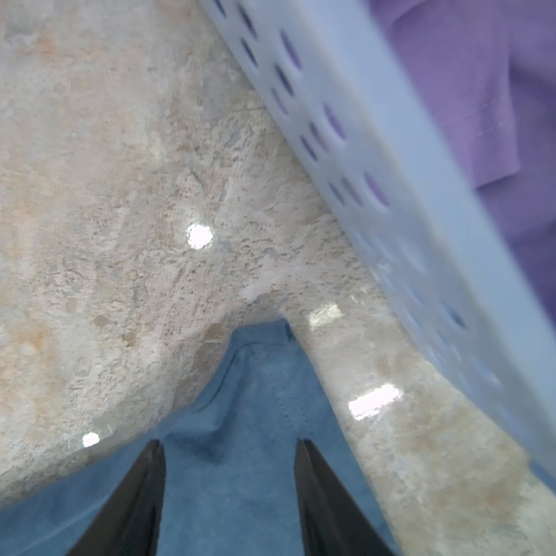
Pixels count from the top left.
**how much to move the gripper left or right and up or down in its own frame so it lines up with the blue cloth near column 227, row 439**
0.2 inches to the left, 1.0 inches down.

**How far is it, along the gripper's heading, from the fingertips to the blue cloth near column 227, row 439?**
Approx. 1.0 inches.

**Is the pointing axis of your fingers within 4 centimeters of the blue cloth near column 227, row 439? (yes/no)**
Yes

